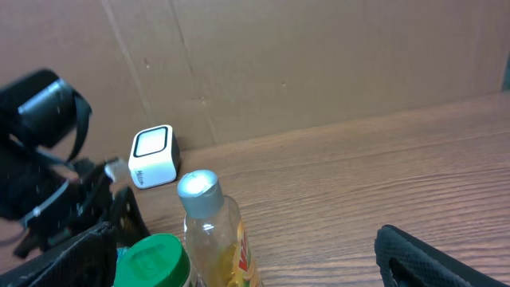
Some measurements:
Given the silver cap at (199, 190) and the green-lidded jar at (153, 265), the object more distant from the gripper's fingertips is the green-lidded jar.
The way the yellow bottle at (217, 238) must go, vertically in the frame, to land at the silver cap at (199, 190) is up.
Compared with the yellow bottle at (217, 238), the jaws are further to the right in the image.
